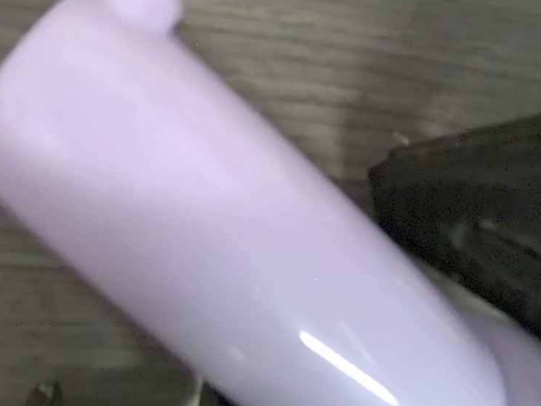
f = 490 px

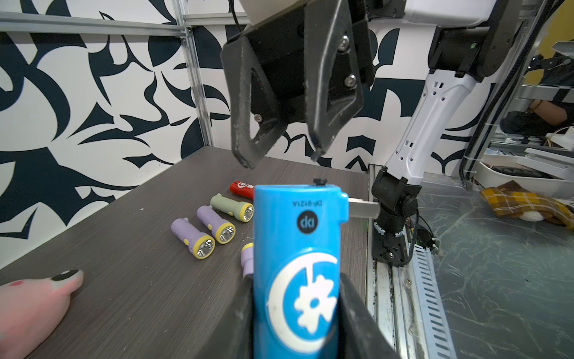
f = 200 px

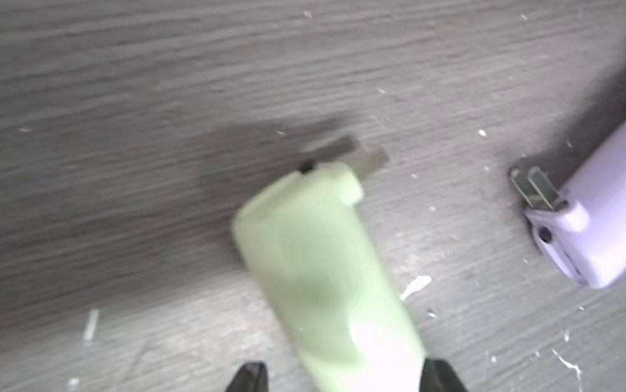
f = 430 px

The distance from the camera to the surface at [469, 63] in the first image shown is 4.9 inches.
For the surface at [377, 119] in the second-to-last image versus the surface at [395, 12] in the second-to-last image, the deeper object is the surface at [377, 119] in the second-to-last image.
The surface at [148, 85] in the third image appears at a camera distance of 5.1 inches.
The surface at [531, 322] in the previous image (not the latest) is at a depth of 13.2 inches.
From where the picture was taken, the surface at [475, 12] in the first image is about 4.9 inches away.
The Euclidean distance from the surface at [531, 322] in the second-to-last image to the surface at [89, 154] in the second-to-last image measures 39.9 inches.
